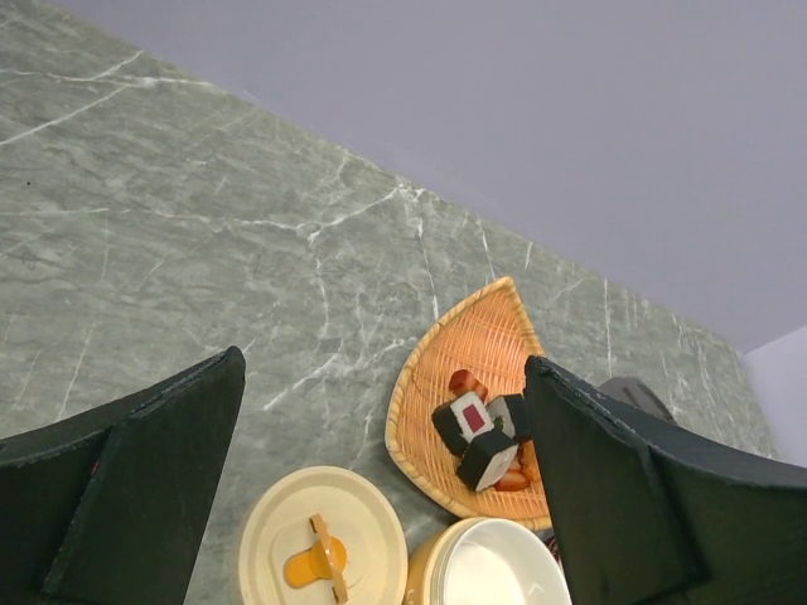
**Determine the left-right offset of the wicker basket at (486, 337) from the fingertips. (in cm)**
8.5 centimeters to the right

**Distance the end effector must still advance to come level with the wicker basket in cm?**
20.1 centimeters

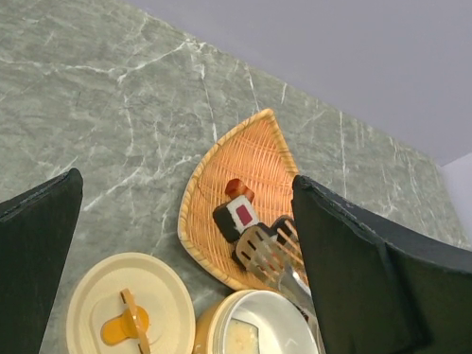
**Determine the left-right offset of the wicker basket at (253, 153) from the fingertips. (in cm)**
7.1 centimeters to the right

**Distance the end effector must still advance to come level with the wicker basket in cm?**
20.8 centimeters

